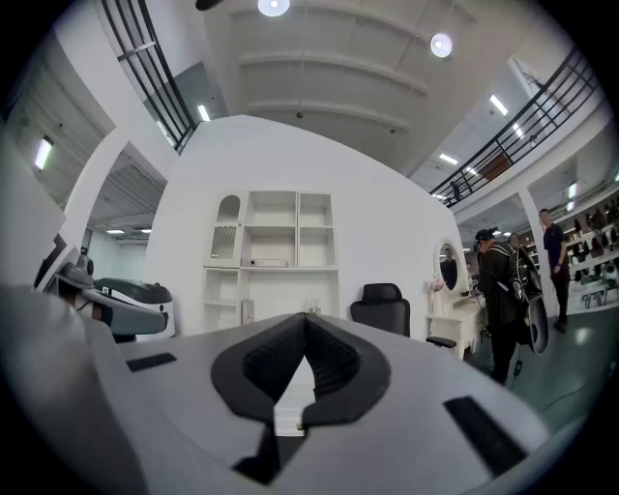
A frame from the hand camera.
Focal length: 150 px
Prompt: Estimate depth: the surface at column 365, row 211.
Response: about 1.48 m

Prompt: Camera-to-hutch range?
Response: about 1.27 m

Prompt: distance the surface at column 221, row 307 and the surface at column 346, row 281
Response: about 1.12 m

